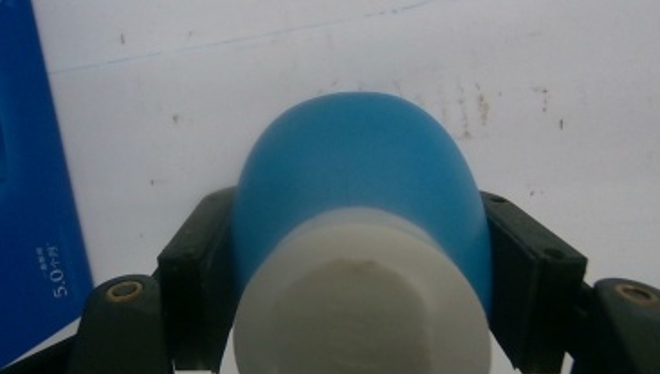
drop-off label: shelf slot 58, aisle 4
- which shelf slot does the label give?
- The label gives shelf slot 58.
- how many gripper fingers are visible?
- There are two gripper fingers visible.
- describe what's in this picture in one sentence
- A rounded blue object with a whitish round end sits between two black gripper fingers over a marked white surface, with a flat blue item at the left edge.
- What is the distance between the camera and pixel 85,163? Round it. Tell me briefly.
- The photo places pixel 85,163 at a depth of 10 inches.
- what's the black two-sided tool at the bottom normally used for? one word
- Gripping
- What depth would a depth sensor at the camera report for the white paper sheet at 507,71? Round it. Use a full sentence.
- The z-distance from the camera to the white paper sheet at 507,71 is 9 inches.
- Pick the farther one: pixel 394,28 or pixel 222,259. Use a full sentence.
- From the camera's viewpoint, the farther of pixel 394,28 and pixel 222,259 is pixel 394,28.
